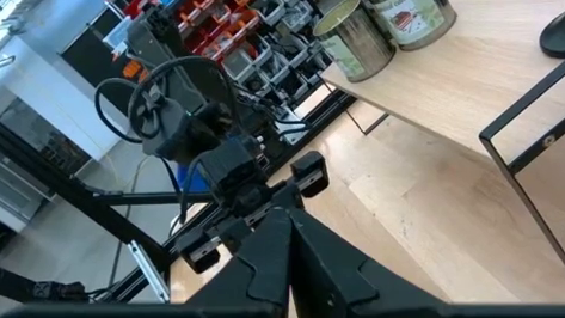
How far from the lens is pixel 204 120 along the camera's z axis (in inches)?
17.28

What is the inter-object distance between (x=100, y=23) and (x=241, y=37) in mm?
2647

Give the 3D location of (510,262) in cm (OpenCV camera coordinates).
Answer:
(22.8, 10.4, 40.8)

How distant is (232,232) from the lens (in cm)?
38.6

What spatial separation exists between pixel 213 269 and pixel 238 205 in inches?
15.21

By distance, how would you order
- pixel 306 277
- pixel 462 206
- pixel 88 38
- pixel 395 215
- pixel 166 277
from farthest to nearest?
pixel 88 38, pixel 166 277, pixel 395 215, pixel 462 206, pixel 306 277

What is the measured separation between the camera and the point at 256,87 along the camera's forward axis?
2466 millimetres

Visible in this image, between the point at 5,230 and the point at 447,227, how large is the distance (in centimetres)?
579.7

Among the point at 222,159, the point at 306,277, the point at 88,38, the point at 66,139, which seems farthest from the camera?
the point at 66,139

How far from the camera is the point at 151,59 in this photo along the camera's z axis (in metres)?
0.54

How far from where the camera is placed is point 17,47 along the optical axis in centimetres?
439.4

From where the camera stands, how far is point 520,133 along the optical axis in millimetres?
318

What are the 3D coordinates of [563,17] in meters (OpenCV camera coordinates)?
(0.242, -0.123, 0.354)

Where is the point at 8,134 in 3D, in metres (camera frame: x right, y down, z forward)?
(-0.524, -0.047, 0.691)

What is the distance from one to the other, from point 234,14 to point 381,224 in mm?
2040

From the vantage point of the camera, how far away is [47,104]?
15.155 ft

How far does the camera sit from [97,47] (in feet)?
13.80

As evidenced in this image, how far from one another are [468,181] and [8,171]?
5731 millimetres

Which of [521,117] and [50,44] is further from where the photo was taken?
[50,44]

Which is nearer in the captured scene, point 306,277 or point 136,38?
point 306,277

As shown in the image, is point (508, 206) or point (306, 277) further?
point (508, 206)

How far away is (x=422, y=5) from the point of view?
47.2cm

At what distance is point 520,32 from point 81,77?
4.96 metres
